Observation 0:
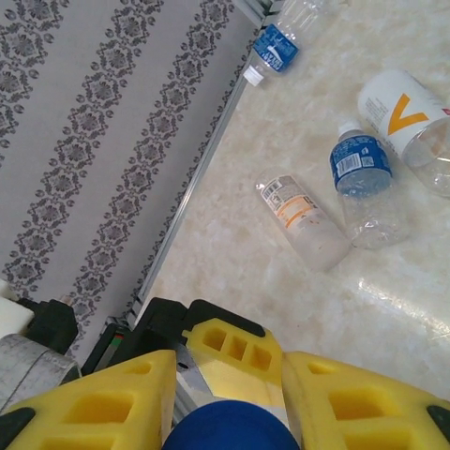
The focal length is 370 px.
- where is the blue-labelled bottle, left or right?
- right
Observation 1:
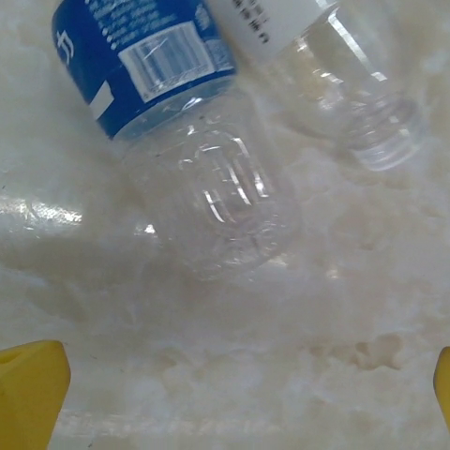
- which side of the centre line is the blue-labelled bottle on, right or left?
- left
